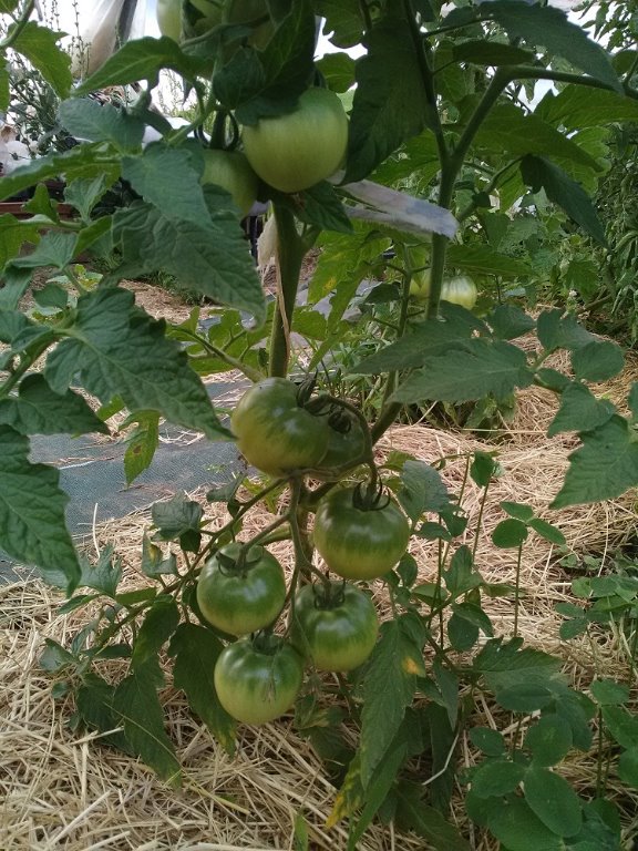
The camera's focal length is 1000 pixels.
Let's figure out how wide the main stem at [284, 288] is. Reply in plain English.
My estimate is 1.5 cm.

Could you tell me the width of the green tomato at [299, 142]? Reply in plain English.
Looks like 6.4 cm.

For my lab report, what is the width of the tomato cluster at [339, 541]? Reply in plain English.
Looks like 13.2 cm.

Which is nearer in depth, the main stem at [284, 288] or the green tomato at [299, 142]? Reply in plain English.
The nearer one is the green tomato.

Does the tomato cluster at [339, 541] or the green leaf at [131, 362] sit farther from the camera? Reply in plain English.
The tomato cluster, by depth.

Longest side of the tomato cluster at [339, 541] — how long? Reply in plain English.
close to 24.1 cm

Work out how far the green leaf at [131, 362] is from the main stem at [284, 288]. Reply in plain English.
It's about 23.2 cm.

